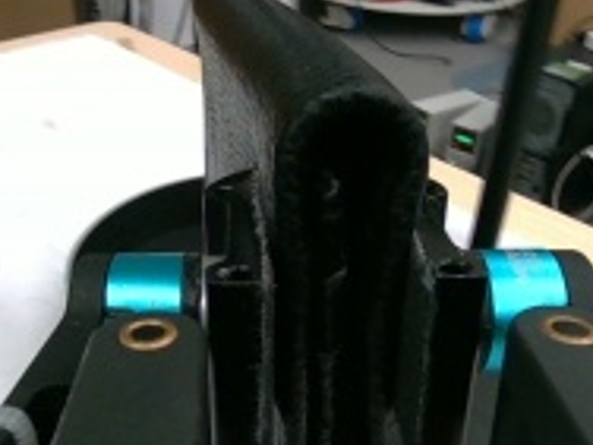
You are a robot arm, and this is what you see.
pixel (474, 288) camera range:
3.3 in
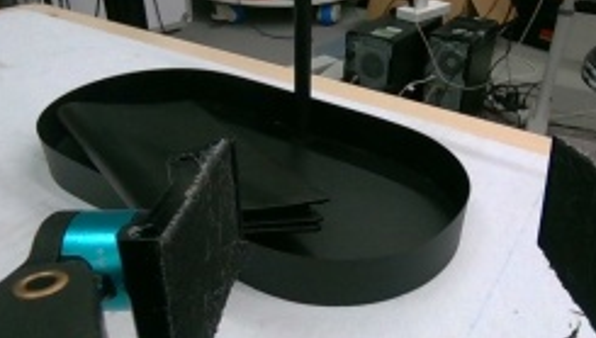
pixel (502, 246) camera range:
11.4 in
